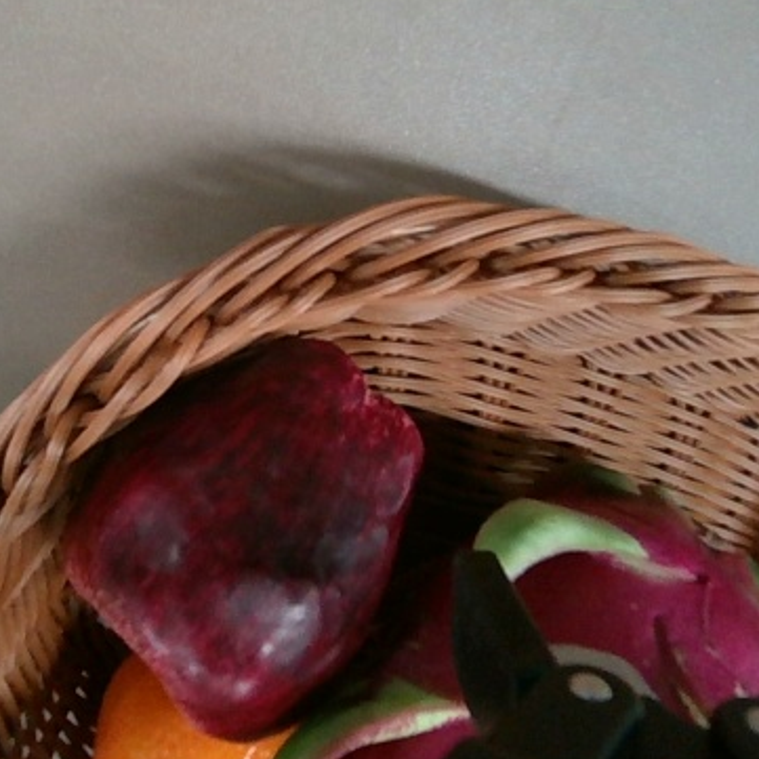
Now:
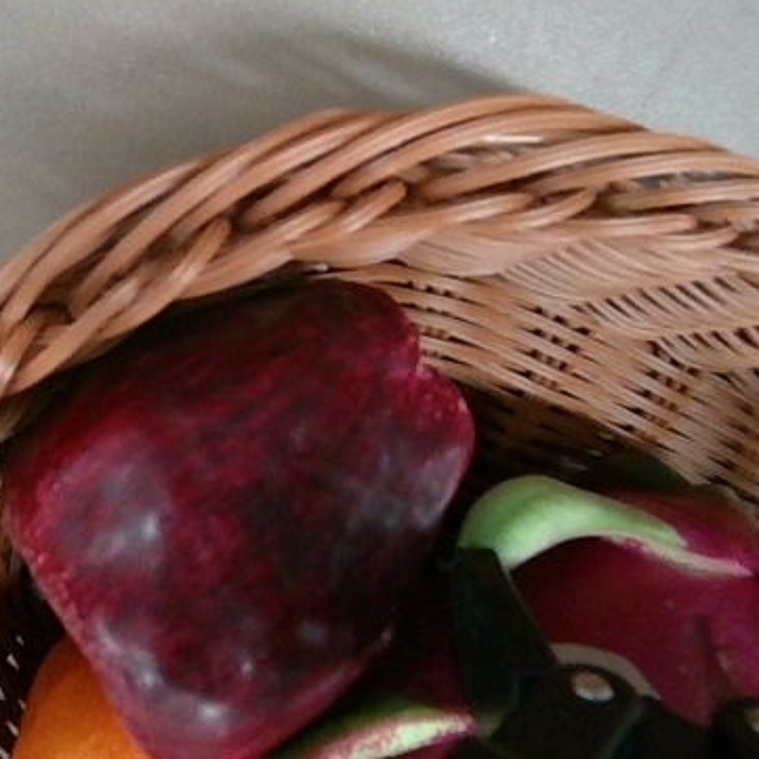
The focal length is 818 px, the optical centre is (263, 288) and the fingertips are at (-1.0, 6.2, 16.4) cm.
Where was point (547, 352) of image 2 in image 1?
[492, 376]
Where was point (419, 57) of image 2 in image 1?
[349, 154]
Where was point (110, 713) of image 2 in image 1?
[170, 706]
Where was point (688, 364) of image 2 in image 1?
[613, 371]
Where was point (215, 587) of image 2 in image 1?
[229, 592]
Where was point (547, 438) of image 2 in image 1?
[506, 446]
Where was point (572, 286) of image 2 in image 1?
[497, 323]
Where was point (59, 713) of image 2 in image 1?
[127, 721]
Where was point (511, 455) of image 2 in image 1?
[479, 465]
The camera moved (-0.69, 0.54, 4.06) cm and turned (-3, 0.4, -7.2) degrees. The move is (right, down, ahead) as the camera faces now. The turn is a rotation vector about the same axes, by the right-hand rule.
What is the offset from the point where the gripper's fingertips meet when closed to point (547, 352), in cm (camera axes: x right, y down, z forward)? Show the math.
Match in image 1: (492, 376)
Lens distortion: small
Corrected for the turn = (492, 376) rotated by (3, -0.4, 7.2) degrees = (475, 360)
Parallax in x = 475 - 547 = -72 px
Pixels from centre = 475 - 263 = 212 px
Depth = (focal length · move right - pixels from centre · move ahead) / parallax = (818 · (-0.69) - 212 · 4.06) / (-72) = (-564.42 - 860.72) / (-72) = -1425.14 / (-72) = 19.8 cm
Right of the camera = (x - centre x) · depth / focal length = (547 - 263) · 19.8 / 818 = 6.9 cm
Down from the camera = (y - centre y) · depth / focal length = (352 - 288) · 19.8 / 818 = 1.5 cm
From the fingertips = (right, down, depth) - fingertips = (6.9, 1.5, 19.8) - (-1.0, 6.2, 16.4) = (7.9, -4.7, 3.4) cm
Would the fingertips close on that exact spot? no
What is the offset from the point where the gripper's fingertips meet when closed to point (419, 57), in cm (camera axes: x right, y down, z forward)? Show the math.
Match in image 1: (349, 154)
Lens distortion: small
Corrected for the turn = (349, 154) rotated by (3, -0.4, 7.2) degrees = (363, 121)
Parallax in y = 121 - 57 = 64 px
Pixels from centre = 121 - 288 = -167 px
Depth = (focal length · move down - pixels from centre · move ahead) / parallax = (818 · 0.54 - (-167) · 4.06) / 64 = (441.72 - (-678.02)) / 64 = 1119.74 / 64 = 17.5 cm
Right of the camera = (x - centre x) · depth / focal length = (419 - 263) · 17.5 / 818 = 3.3 cm
Down from the camera = (y - centre y) · depth / focal length = (57 - 288) · 17.5 / 818 = -4.9 cm
From the fingertips = (right, down, depth) - fingertips = (3.3, -4.9, 17.5) - (-1.0, 6.2, 16.4) = (4.3, -11.1, 1.1) cm
Would the fingertips close on that exact spot? no
